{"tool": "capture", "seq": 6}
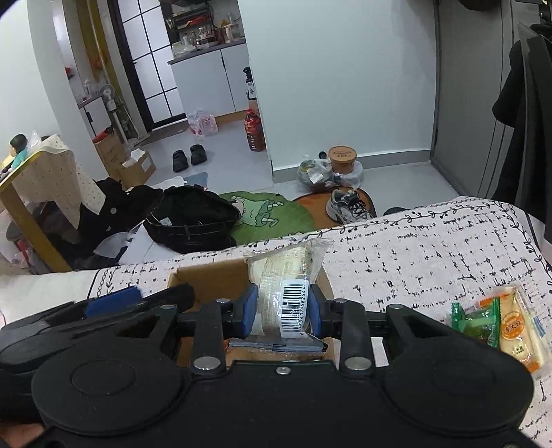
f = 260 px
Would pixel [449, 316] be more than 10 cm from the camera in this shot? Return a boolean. True
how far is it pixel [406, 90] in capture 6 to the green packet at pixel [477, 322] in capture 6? 125.0 cm.
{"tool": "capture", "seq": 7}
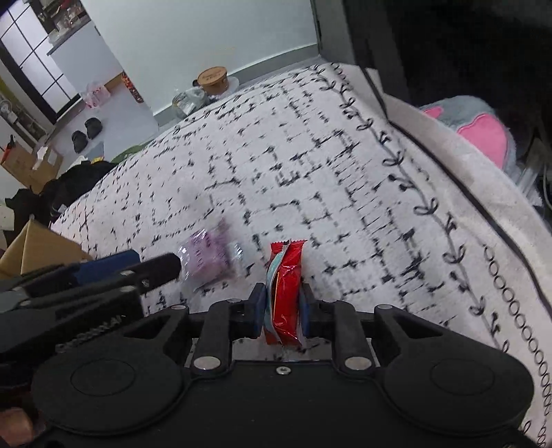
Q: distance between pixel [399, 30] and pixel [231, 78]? 106.2 cm.
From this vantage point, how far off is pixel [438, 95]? 17.8 cm.
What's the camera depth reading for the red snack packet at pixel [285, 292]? 12.8 cm.
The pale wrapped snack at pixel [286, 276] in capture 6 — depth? 13.7 cm.
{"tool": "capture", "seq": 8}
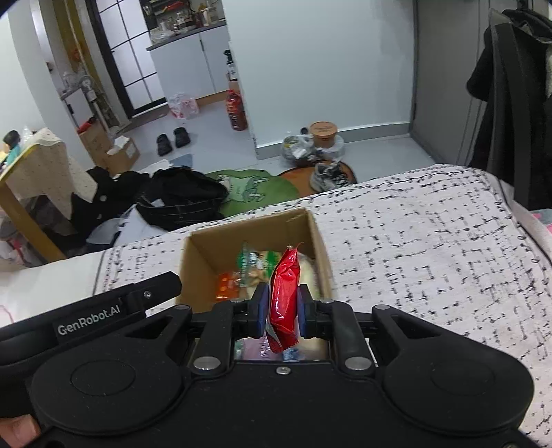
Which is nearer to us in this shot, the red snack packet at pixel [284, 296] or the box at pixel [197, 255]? The red snack packet.
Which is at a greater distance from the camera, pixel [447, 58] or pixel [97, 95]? Pixel [97, 95].
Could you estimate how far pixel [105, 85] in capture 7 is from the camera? 164.0 cm.
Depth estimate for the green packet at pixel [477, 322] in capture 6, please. 18.2 cm.
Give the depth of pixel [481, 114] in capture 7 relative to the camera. 14.3 cm.
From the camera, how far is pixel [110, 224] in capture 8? 108.8 cm.
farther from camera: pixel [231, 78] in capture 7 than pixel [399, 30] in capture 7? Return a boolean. True
